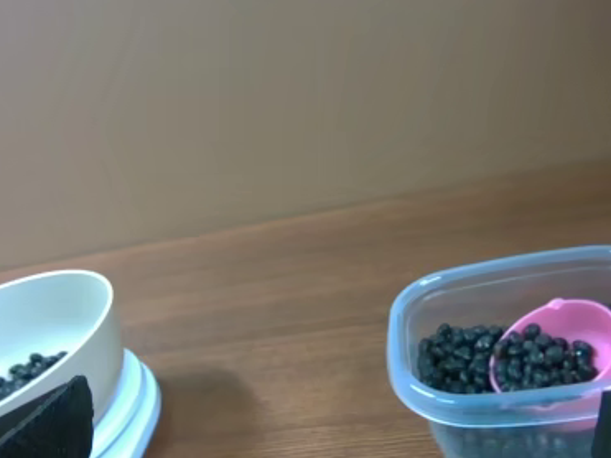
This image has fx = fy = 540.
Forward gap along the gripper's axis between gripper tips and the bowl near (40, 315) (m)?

Something like 0.261 m.

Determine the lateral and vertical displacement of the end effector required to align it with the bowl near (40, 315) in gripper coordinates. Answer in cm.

You'd move 23.8 cm left and 16.4 cm down.

